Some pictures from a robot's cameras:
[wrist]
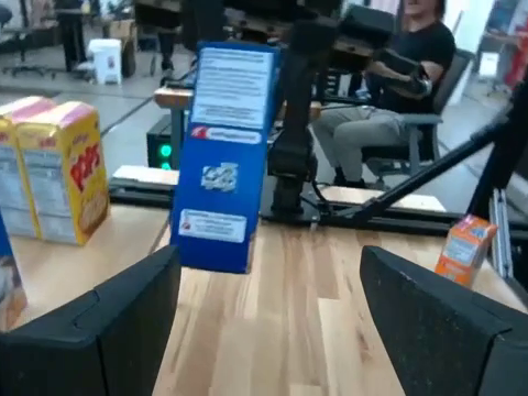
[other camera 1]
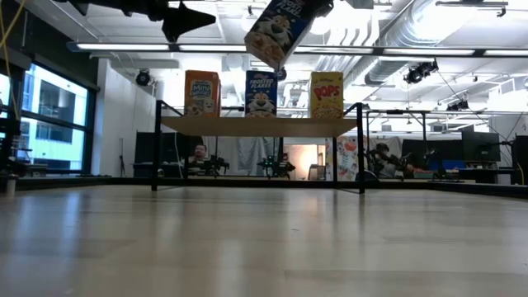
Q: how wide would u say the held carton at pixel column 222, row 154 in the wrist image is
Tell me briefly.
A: 4.4 centimetres, roughly.
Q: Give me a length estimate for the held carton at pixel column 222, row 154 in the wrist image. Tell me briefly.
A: Around 11.9 centimetres long.
